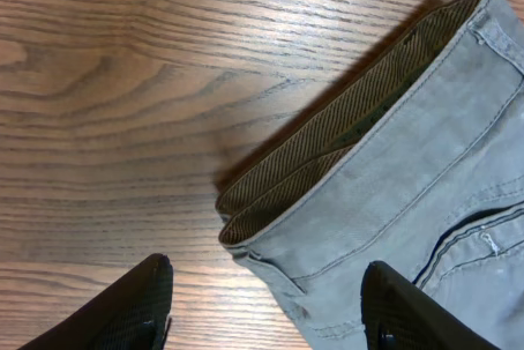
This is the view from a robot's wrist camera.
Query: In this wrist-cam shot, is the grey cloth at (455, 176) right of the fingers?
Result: yes
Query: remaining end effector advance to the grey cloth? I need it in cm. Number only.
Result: 11
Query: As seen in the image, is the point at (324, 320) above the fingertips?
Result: no
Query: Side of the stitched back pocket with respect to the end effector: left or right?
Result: right
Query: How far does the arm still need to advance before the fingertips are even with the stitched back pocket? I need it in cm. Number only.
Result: 12
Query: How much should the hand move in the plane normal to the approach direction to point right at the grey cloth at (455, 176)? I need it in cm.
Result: right 10, down 4
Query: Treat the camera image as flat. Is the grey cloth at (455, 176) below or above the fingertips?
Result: above
